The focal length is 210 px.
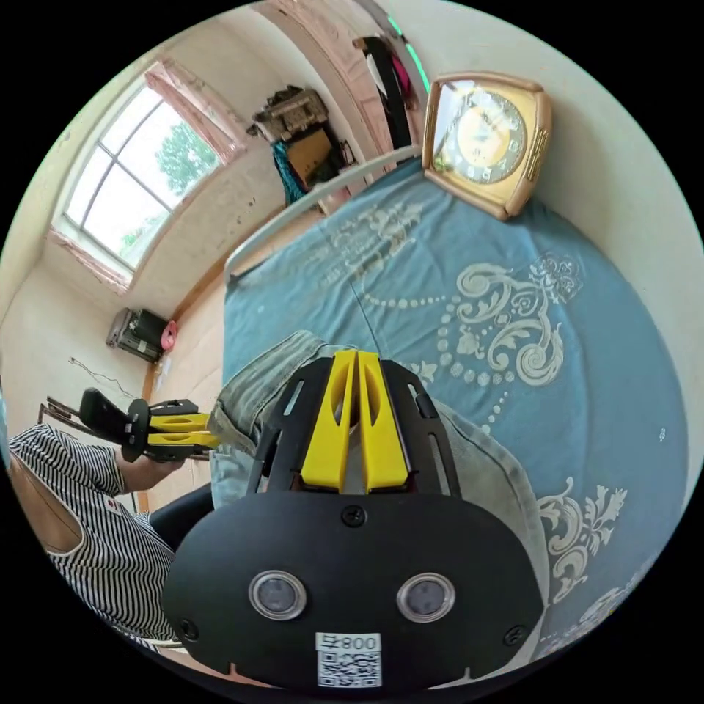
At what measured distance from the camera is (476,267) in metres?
0.314

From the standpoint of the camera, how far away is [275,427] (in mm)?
73

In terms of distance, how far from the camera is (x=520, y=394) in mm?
224

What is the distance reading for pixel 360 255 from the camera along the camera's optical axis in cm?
43.7

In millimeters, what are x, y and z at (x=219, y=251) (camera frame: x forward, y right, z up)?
(2143, -1777, 1392)

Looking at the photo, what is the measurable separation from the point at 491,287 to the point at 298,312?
0.391 metres

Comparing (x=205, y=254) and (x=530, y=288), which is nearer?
(x=530, y=288)

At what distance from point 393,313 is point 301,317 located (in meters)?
0.204

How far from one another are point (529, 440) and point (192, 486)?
2.131m

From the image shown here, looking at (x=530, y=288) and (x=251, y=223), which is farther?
(x=251, y=223)

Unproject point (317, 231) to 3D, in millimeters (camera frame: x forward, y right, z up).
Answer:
(557, -116, 386)

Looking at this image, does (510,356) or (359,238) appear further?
(359,238)

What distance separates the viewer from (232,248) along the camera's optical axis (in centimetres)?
219.3

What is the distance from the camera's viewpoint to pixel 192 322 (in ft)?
7.052

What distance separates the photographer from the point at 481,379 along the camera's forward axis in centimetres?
25.5

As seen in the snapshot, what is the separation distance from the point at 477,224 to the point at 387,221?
0.218 metres

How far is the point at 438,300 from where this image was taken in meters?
0.325

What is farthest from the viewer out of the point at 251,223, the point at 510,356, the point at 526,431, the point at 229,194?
the point at 251,223

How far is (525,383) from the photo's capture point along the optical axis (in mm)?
225

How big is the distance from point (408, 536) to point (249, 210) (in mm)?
2863

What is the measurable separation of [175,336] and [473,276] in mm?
3463

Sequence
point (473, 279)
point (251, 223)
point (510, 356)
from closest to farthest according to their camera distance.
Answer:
point (510, 356), point (473, 279), point (251, 223)

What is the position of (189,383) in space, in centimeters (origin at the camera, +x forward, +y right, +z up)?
(164.4, -164.4, -26.2)
